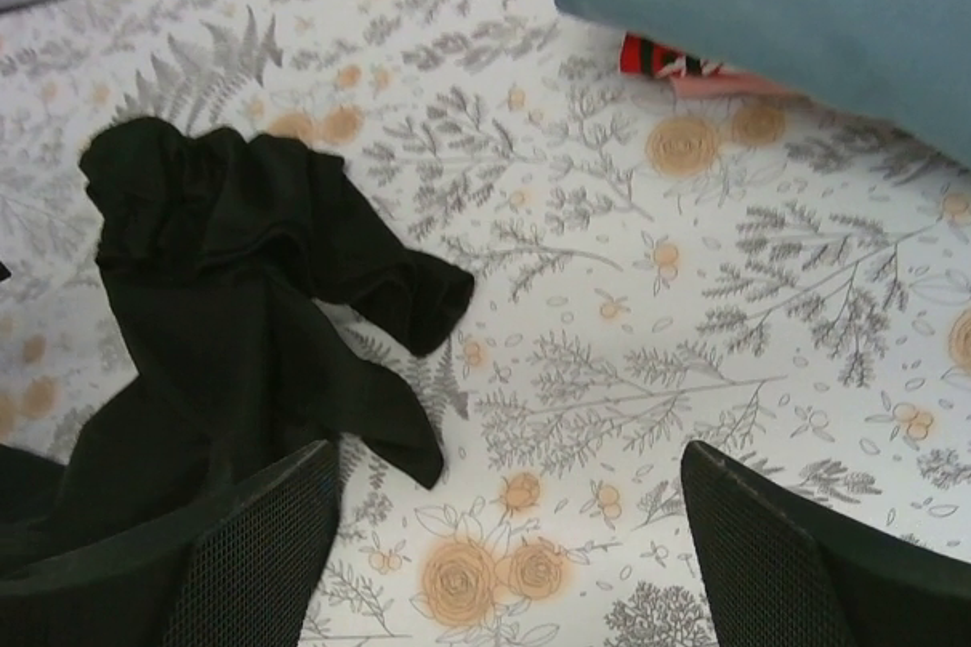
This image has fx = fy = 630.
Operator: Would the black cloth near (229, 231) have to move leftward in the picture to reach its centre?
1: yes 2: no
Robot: 2: no
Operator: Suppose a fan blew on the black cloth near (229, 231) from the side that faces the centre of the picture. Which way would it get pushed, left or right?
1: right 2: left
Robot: 2: left
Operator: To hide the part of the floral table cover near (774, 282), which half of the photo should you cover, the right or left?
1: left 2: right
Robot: 2: right
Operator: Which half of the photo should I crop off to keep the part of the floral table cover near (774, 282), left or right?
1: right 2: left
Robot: 2: left
